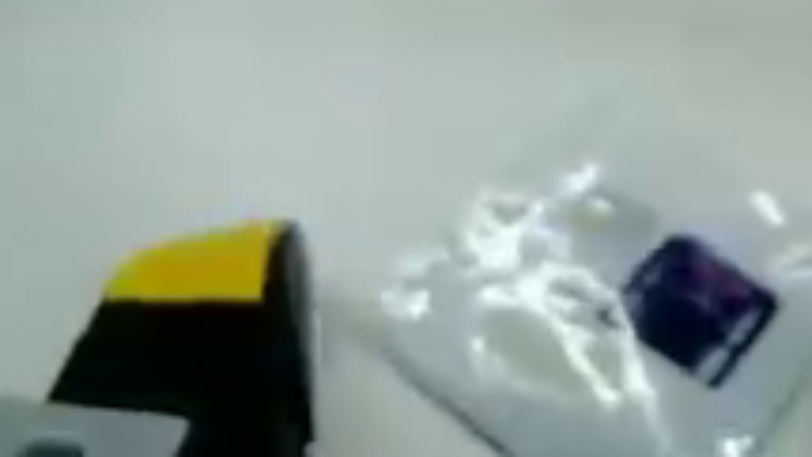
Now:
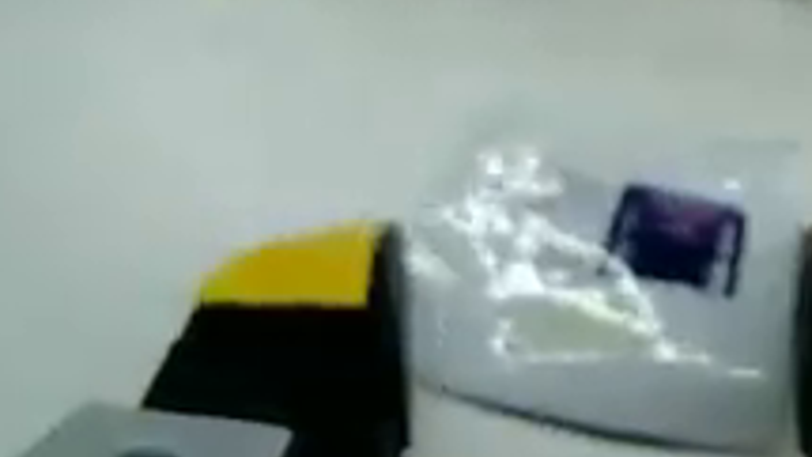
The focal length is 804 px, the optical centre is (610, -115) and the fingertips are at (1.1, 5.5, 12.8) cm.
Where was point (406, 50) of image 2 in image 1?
[434, 35]
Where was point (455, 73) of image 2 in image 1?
[484, 57]
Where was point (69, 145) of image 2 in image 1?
[109, 142]
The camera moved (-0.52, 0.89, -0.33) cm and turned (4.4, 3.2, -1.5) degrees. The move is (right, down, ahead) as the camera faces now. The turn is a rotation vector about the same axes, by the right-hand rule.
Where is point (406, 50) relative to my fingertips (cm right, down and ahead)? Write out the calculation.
Match in image 1: (434, 35)
Lens distortion: small
Corrected for the turn = (434, 35) rotated by (-4.4, -3.2, 1.5) degrees = (378, 97)
Disparity in y = 97 - 50 = 47 px
Pixels from centre = 97 - (-115) = 212 px
Depth = (focal length · move down - pixels from centre · move ahead) / disparity = (804 · 0.89 - 212 · (-0.33)) / 47 = (715.56 - (-69.96)) / 47 = 785.52 / 47 = 16.7 cm
Right of the camera ≈ -4.4 cm
Down from the camera ≈ 3.6 cm
From the fingertips = (right, down, depth) - fingertips = (-4.4, 3.6, 16.7) - (1.1, 5.5, 12.8) = (-5.5, -1.9, 3.9) cm
Is that point where the fingertips would close? no
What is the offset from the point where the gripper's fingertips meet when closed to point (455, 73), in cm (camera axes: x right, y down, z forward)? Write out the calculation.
Match in image 1: (484, 57)
Lens distortion: small
Corrected for the turn = (484, 57) rotated by (-4.4, -3.2, 1.5) degrees = (429, 121)
Disparity in y = 121 - 73 = 48 px
Pixels from centre = 121 - (-115) = 236 px
Depth = (focal length · move down - pixels from centre · move ahead) / disparity = (804 · 0.89 - 236 · (-0.33)) / 48 = (715.56 - (-77.88)) / 48 = 793.44 / 48 = 16.5 cm
Right of the camera ≈ -3.3 cm
Down from the camera ≈ 4.0 cm
From the fingertips = (right, down, depth) - fingertips = (-3.3, 4.0, 16.5) - (1.1, 5.5, 12.8) = (-4.4, -1.5, 3.7) cm
Is that point where the fingertips would close? no
